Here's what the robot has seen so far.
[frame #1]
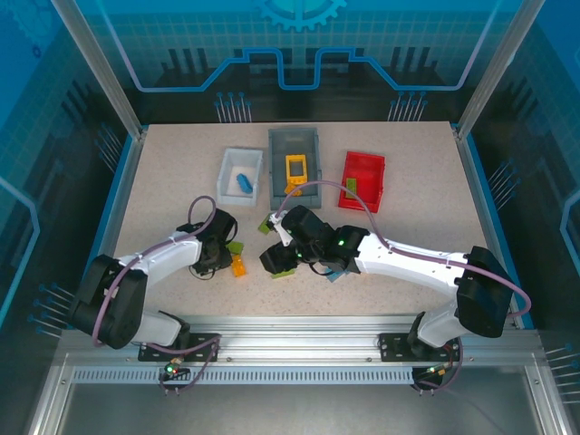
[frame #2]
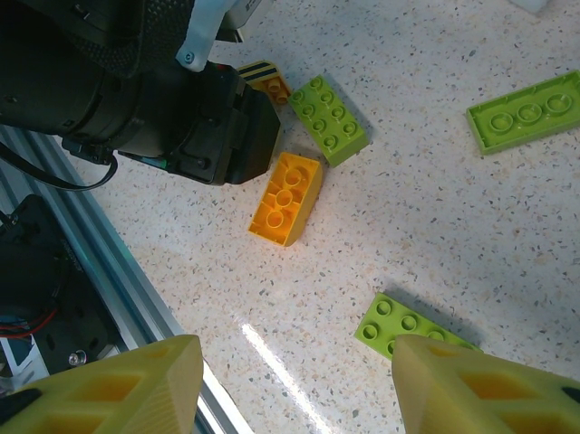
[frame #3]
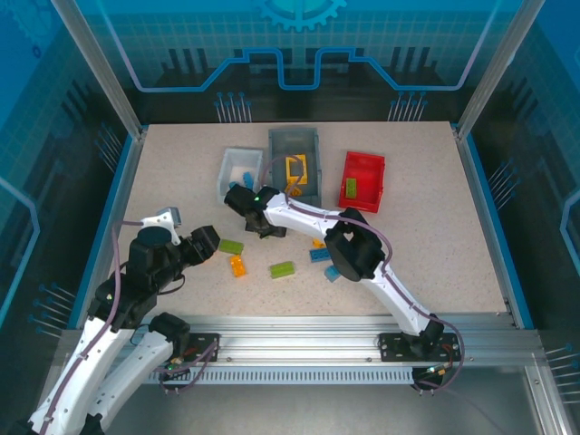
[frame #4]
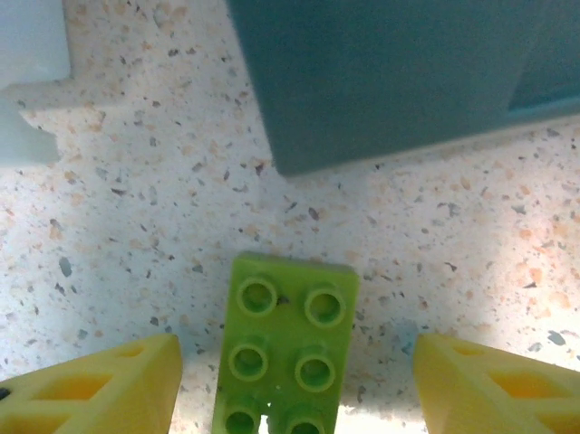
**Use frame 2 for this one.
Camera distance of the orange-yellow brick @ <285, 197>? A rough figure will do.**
0.25 m

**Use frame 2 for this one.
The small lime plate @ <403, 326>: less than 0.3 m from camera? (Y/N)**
Y

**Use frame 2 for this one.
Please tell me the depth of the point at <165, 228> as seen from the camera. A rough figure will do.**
0.31 m

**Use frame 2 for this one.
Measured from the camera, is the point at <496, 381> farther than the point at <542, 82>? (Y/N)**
N

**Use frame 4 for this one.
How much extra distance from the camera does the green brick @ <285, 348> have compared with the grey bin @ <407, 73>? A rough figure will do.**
0.05 m

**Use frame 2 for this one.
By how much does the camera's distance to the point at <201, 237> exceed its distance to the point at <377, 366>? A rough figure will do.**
0.07 m

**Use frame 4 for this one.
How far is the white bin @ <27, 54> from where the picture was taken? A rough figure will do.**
0.09 m

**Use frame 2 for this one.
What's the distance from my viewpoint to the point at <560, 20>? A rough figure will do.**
0.23 m

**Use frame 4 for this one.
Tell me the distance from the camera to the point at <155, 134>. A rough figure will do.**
0.10 m

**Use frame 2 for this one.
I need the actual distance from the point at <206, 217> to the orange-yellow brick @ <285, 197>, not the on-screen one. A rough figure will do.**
0.08 m

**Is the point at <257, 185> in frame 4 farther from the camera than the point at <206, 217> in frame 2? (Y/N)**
N

